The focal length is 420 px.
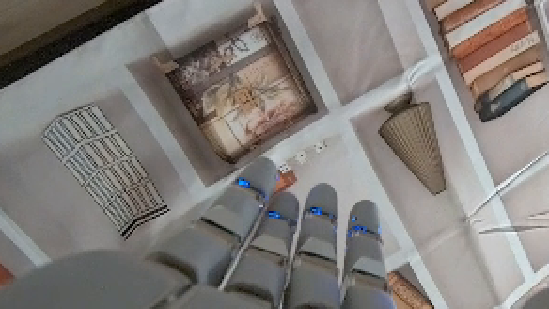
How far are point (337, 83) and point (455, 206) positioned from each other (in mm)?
227

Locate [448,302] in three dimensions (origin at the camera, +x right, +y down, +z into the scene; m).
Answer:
(0.253, 0.201, 0.558)

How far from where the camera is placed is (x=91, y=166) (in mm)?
538

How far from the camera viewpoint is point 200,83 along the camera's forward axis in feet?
1.720

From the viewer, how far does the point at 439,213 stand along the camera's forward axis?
55.1cm

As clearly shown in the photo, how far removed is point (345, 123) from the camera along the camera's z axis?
0.543 meters

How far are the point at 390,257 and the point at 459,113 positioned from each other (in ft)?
0.684

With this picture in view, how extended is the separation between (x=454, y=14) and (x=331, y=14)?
163mm

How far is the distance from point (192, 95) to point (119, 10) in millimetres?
109

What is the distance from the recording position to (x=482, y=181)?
21.52 inches

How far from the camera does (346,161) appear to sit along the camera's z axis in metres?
0.548

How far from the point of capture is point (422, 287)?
0.558 m

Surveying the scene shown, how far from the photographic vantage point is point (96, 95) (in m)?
0.525

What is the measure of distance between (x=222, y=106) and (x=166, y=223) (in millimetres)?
144

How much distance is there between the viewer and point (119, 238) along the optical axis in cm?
55.1

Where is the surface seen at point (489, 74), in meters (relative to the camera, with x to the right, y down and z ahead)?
(0.295, -0.106, 0.538)

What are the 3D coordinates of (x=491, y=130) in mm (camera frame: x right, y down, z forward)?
(305, -35, 544)

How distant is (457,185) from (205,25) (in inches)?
14.26
